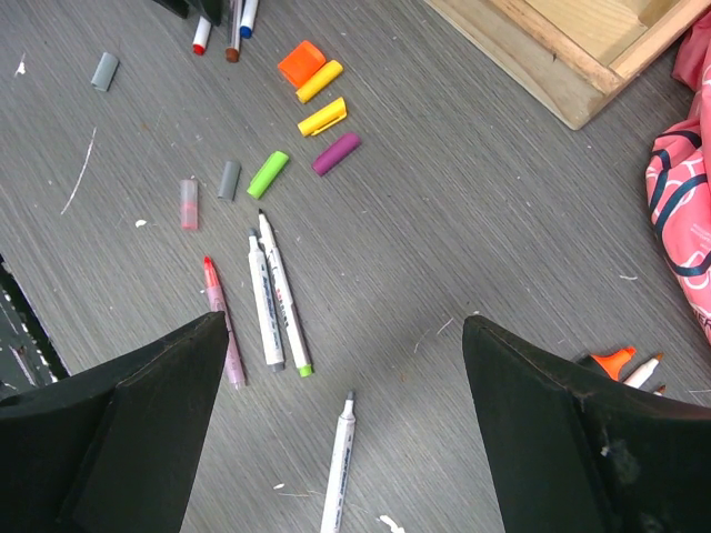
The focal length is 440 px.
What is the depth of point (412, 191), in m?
0.337
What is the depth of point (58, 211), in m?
0.366
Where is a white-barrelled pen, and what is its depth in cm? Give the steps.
Position in the image: (258, 260)
Edges: (251, 230), (277, 371)
Apparent span = √((277 − 251)² + (371 − 230)²) = 143 px
True span ≈ 11.0 cm
Distance = focal length × true span / apparent span = 440 × 11.0 / 143 = 33.8 cm
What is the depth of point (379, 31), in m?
0.356
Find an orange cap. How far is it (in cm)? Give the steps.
Position in the image: (300, 66)
Edges: (286, 78), (317, 48)
Apparent span = √((317 − 286)² + (78 − 48)²) = 43 px
True span ≈ 3.4 cm
Distance = focal length × true span / apparent span = 440 × 3.4 / 43 = 34.8 cm
